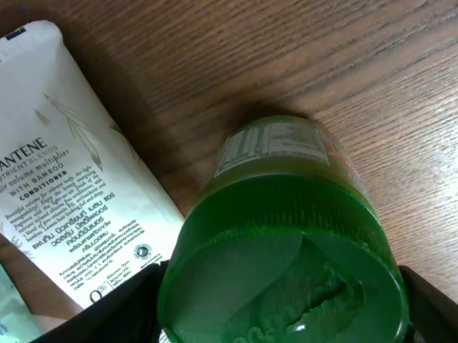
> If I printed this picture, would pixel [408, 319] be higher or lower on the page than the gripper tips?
Pixel [408, 319] is lower in the picture.
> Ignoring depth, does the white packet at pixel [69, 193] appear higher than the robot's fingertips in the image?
Yes.
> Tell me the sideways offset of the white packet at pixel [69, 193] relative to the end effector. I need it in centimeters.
My estimate is 8.6 centimeters left.
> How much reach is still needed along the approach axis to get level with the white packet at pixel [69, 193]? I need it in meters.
0.041 meters forward.
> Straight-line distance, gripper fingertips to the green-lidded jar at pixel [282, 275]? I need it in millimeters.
Close to 28 millimeters.
